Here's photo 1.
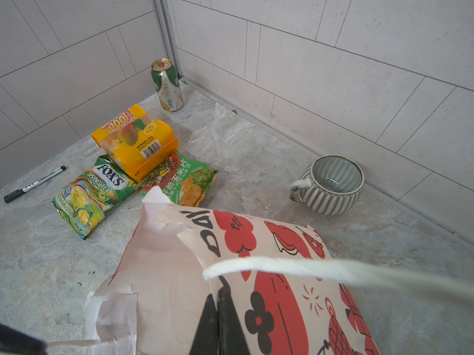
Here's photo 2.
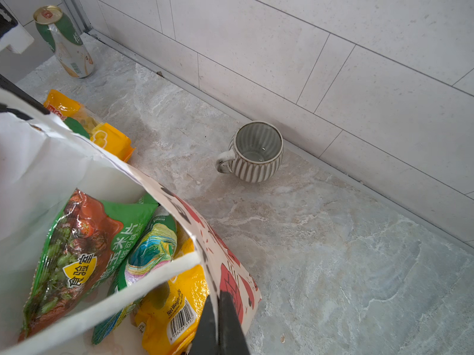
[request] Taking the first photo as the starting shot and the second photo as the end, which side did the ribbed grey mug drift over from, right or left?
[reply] right
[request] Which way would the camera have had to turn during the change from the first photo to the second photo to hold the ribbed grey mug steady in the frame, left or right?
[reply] left
